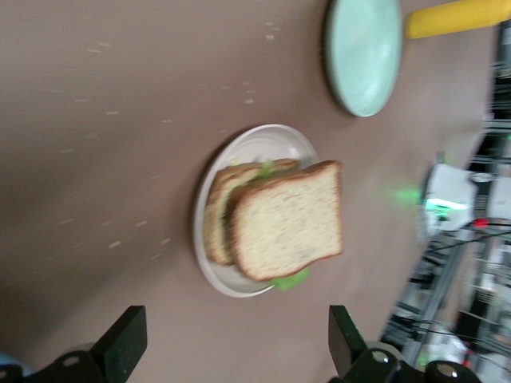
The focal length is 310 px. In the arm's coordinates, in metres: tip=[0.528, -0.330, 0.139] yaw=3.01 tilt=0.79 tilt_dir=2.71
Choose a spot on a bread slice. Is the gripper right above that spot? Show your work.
Bread slice: at (284, 217)
Spot straight below the gripper: (127, 232)
Error right in the picture ≈ 0.143 m
Error up in the picture ≈ -0.012 m (measured parallel to the ground, though from here the point appears above the landing spot)
Picture right, in the arm's axes = (cos(yaw), sin(yaw)) = (cos(3.01), sin(3.01)) = (-0.991, 0.131)
Picture up, in the arm's axes = (-sin(yaw), cos(yaw)) = (-0.131, -0.991)
Move = error right × picture right + error up × picture up = 0.143 × (-0.991, 0.131) + (-0.012) × (-0.131, -0.991) = (-0.140, 0.031) m
Target = tip + move = (0.528, -0.330) + (-0.140, 0.031) = (0.388, -0.299) m
Distance to move = √((-0.140)² + 0.031²) = 0.143 m
Lined up (within 0.02 m)? 0.143 ≥ 0.02, so no
